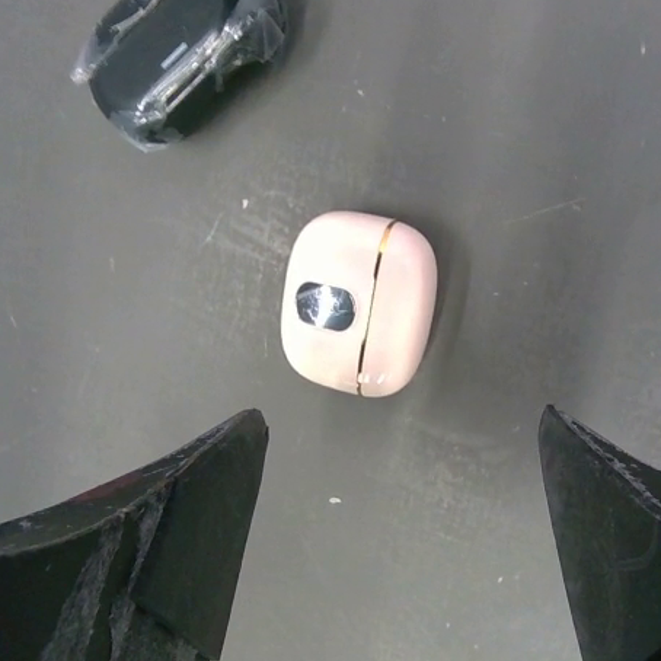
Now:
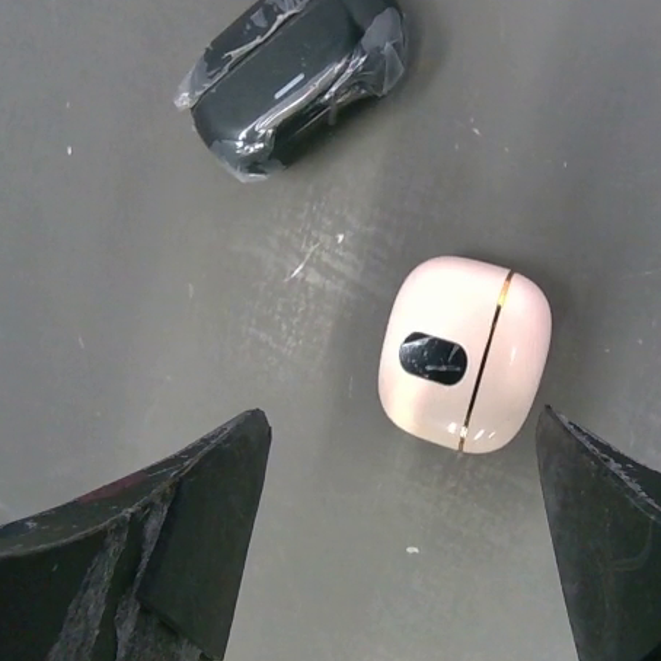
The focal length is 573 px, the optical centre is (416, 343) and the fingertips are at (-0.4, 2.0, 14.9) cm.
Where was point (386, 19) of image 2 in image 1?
out of view
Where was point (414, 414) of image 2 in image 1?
[314, 362]
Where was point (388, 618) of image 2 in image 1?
[320, 570]
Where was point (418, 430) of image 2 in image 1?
[320, 378]
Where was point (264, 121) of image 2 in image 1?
[154, 90]
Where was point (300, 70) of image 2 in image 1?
[182, 39]
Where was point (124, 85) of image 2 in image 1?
[32, 67]
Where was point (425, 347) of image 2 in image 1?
[317, 296]
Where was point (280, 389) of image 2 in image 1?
[202, 353]
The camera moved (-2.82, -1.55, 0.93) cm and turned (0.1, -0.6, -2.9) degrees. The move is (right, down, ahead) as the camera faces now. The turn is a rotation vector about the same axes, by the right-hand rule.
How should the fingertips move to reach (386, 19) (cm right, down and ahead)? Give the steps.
Match in image 1: out of view, so can't triangulate
Depth by eye ≈ 14.3 cm
Right of the camera = (x − centre x) × depth ÷ focal length = (386 − 416) × 14.3 ÷ 573 = -0.7 cm
Down from the camera = (y − centre y) × depth ÷ focal length = (19 − 343) × 14.3 ÷ 573 = -8.1 cm
From the fingertips = (right, down, depth) − fingertips = (-0.7, -8.1, 14.3) − (-0.4, 2.0, 14.9) = (-0.3, -10.1, -0.6) cm
If I closed now, would that point be between the fingertips? no
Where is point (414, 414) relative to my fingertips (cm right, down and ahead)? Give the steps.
Match in image 1: (314, 362)
Lens distortion: small
With the camera's turn undone = (314, 362) rotated by (-0.1, 0.6, 2.9) degrees = (319, 358)
Parallax in x = 319 − 414 = -95 px
Pixels from centre = 319 − 416 = -97 px
Depth = (focal length × move right − pixels from centre × move ahead) ÷ parallax = (573 × (-2.82) − (-97) × 0.93) ÷ (-95) = (-1615.86 − (-90.21)) ÷ (-95) = -1525.65 ÷ (-95) = 16.1 cm
Right of the camera = (x − centre x) × depth ÷ focal length = (414 − 416) × 16.1 ÷ 573 = -0.1 cm
Down from the camera = (y − centre y) × depth ÷ focal length = (414 − 343) × 16.1 ÷ 573 = 2.0 cm
From the fingertips = (right, down, depth) − fingertips = (-0.1, 2.0, 16.1) − (-0.4, 2.0, 14.9) = (0.3, 0.0, 1.2) cm
If I closed now, would that point be between the fingertips? maybe
